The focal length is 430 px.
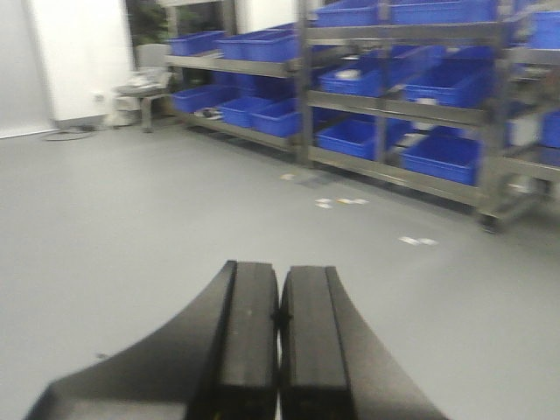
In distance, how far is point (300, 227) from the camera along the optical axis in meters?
2.276

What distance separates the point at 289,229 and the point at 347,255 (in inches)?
16.07

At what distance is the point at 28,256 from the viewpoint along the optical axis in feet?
7.200

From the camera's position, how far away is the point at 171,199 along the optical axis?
2.773m

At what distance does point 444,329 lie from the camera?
148.4 cm

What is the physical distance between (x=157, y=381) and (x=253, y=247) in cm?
208.6

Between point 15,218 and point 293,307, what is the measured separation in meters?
2.954

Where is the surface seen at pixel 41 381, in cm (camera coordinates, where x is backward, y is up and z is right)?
(-141.6, -61.2, -73.5)

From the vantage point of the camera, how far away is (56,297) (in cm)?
183.5

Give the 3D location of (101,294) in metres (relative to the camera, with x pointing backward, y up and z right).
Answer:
(-1.834, -0.428, -0.706)

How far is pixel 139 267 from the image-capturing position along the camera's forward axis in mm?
2008

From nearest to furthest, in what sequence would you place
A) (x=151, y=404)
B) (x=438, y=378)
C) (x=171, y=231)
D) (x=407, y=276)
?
(x=151, y=404)
(x=438, y=378)
(x=407, y=276)
(x=171, y=231)

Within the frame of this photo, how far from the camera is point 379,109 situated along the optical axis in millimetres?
2475

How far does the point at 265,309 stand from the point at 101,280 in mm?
2017

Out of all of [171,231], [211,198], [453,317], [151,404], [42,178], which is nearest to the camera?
[151,404]

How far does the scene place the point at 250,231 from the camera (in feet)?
7.449

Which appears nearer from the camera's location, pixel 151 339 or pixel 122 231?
pixel 151 339

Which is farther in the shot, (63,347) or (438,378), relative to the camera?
(63,347)

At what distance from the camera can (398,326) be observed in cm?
151.7

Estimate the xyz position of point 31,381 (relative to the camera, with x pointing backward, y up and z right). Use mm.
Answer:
(-1420, -611, -769)

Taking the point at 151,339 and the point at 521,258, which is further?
the point at 521,258

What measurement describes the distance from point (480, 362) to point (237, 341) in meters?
1.510
